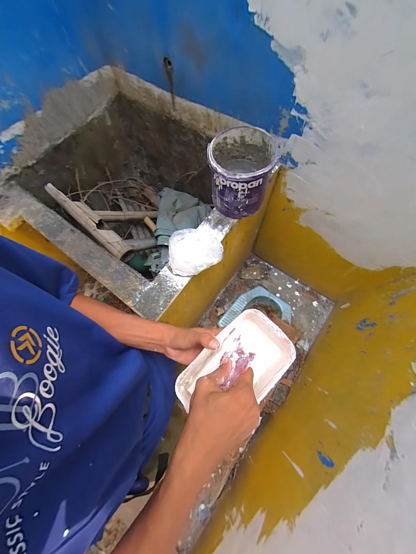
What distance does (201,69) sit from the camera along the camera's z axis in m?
0.768

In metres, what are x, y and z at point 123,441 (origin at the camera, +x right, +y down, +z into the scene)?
(-0.124, 0.242, 0.306)

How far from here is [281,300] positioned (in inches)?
52.50

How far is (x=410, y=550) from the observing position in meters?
0.349

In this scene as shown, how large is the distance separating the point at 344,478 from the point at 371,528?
0.111 metres

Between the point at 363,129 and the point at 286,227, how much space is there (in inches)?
20.28

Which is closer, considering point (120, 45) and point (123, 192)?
point (120, 45)

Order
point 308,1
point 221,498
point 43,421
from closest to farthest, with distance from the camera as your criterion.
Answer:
point 43,421, point 308,1, point 221,498

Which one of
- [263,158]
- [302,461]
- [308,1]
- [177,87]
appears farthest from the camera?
[177,87]

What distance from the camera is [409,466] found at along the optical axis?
16.69 inches

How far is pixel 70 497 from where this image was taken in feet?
0.683

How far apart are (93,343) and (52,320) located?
0.084 metres

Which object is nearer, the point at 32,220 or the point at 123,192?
the point at 32,220

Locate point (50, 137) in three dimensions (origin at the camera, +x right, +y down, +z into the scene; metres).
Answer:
(-0.635, -0.564, 0.840)

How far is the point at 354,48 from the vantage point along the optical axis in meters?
0.449

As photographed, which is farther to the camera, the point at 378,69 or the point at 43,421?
the point at 378,69

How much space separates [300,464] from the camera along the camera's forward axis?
750 mm

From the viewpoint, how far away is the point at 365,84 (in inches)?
18.66

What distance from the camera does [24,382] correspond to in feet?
0.660

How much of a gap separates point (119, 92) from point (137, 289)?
0.958 meters

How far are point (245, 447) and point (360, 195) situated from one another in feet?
4.389

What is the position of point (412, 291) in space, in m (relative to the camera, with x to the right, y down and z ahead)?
(0.726, 0.052, 0.740)

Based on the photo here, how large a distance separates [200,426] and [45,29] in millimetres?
1227
